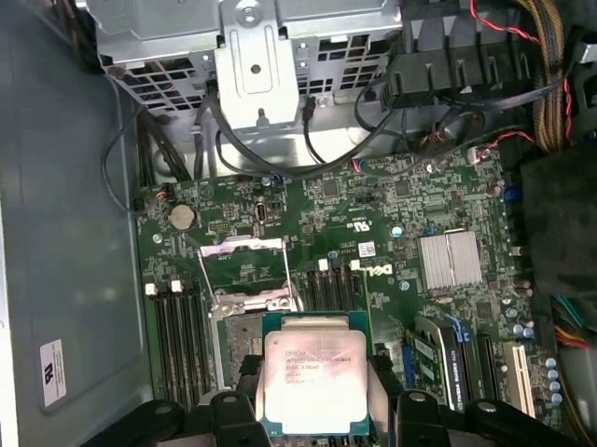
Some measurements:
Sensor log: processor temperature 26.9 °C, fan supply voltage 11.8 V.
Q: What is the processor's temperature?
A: 26.9 °C
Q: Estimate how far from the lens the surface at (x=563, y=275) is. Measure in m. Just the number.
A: 0.242
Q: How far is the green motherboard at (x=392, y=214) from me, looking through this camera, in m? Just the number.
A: 0.301
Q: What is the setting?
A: It is the inside of an open computer case.
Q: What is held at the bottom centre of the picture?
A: It is a computer processor held by a gripper.
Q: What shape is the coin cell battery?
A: round and flat
